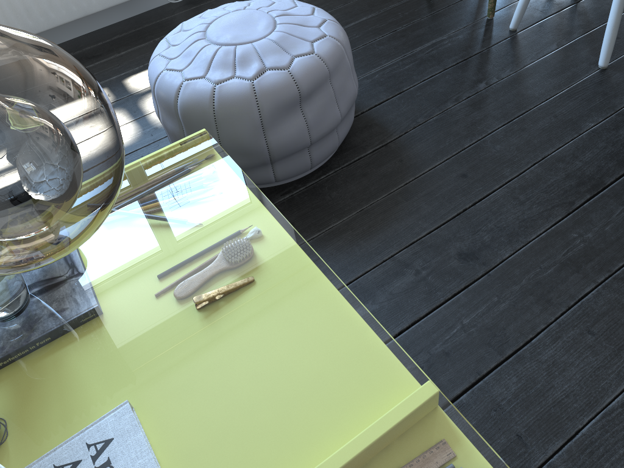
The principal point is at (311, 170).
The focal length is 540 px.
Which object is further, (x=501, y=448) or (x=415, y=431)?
(x=415, y=431)

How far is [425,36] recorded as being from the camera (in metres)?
2.09

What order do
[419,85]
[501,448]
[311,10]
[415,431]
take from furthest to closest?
[415,431] > [419,85] > [311,10] > [501,448]

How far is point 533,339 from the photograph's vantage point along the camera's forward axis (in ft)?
3.69

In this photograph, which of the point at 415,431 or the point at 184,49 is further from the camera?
the point at 415,431

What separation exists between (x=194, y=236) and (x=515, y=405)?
33.0ft

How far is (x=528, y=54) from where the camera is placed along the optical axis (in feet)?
6.26

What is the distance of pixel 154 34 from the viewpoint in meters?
2.40

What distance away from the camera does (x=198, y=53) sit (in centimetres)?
144

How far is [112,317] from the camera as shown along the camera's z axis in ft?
34.1

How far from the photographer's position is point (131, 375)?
10.2m

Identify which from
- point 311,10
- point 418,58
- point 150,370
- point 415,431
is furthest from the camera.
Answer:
point 150,370

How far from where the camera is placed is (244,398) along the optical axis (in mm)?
10116

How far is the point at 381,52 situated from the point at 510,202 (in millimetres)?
866

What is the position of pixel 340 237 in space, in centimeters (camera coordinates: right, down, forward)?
(7, 17, 139)

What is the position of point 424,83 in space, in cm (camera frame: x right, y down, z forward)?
(39, -30, 186)

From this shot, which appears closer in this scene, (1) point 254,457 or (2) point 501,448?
(2) point 501,448

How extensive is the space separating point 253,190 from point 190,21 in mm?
8975

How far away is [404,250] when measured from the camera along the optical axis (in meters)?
1.34

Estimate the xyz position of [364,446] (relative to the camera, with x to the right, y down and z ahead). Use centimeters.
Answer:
(46, 244, 473)

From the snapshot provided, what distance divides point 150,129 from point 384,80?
839 millimetres

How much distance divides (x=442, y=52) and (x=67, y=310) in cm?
1025

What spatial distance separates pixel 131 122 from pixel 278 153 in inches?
29.1
